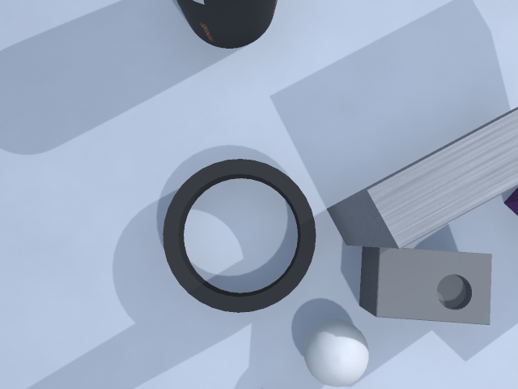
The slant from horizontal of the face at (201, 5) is 88°.
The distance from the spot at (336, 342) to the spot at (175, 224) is 120 mm.
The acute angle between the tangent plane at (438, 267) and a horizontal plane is 0°.
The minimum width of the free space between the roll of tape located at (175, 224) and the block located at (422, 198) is 12 mm.
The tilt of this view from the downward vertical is 5°.
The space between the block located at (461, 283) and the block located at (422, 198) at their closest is 5 mm.
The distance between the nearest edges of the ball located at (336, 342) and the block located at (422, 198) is 46 mm.
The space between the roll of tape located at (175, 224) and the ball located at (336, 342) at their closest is 26 mm.
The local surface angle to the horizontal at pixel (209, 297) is 0°.
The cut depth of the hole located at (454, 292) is 9 mm.
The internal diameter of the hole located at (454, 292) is 20 mm.
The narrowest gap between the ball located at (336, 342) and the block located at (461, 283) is 12 mm.
